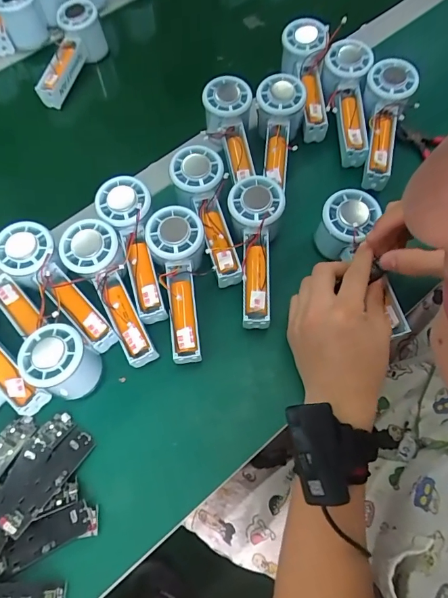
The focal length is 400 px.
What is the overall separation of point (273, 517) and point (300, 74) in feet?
1.79

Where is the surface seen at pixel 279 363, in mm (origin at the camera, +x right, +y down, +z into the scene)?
(56, 64, 403)

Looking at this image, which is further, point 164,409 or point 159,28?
point 159,28

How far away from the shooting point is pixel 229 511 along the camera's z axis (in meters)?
0.48

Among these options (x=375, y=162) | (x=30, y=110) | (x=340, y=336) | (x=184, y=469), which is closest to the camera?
(x=340, y=336)

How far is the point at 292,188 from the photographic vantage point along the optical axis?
1.633ft

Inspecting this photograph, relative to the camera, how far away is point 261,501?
0.49 meters

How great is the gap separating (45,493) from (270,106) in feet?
1.51

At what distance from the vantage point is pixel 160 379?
1.310ft

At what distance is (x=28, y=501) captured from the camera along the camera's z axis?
34.5 centimetres

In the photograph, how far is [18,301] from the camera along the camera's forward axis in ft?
1.34

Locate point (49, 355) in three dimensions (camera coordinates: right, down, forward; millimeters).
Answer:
(-157, 51, 360)

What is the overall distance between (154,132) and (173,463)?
0.69 meters

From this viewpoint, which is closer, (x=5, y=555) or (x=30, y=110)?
(x=5, y=555)

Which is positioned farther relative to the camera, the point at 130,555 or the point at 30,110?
the point at 30,110

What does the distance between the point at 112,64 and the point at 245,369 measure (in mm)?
553

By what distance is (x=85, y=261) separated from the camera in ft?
1.28

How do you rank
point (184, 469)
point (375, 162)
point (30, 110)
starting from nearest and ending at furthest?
point (184, 469) < point (375, 162) < point (30, 110)

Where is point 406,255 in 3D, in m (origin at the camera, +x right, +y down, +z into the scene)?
(0.155, -0.037, 0.342)

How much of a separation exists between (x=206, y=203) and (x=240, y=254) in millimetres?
72

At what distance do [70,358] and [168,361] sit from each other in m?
0.10

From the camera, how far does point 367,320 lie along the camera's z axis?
32.0cm

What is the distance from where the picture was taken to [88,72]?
1.985 feet
